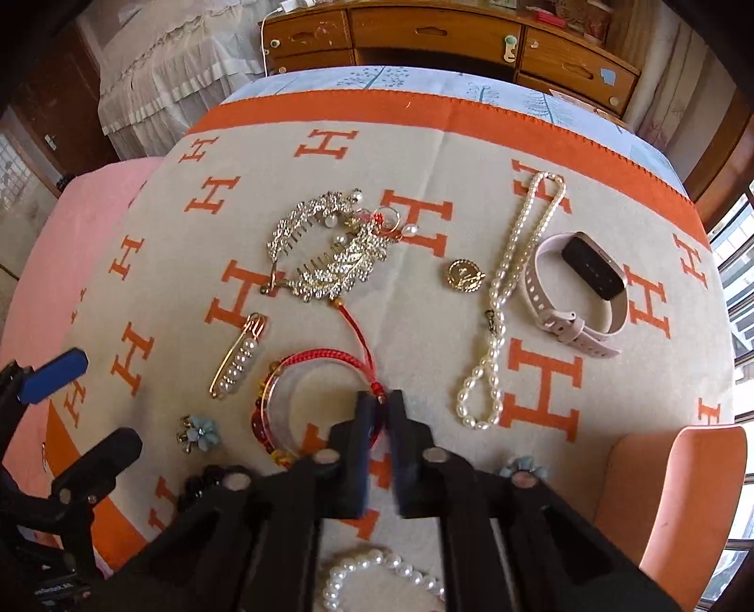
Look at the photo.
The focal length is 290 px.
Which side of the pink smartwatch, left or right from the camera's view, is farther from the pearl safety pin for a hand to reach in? right
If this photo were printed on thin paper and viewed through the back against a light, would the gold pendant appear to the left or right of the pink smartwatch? right
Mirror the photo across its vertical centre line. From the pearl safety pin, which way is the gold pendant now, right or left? left
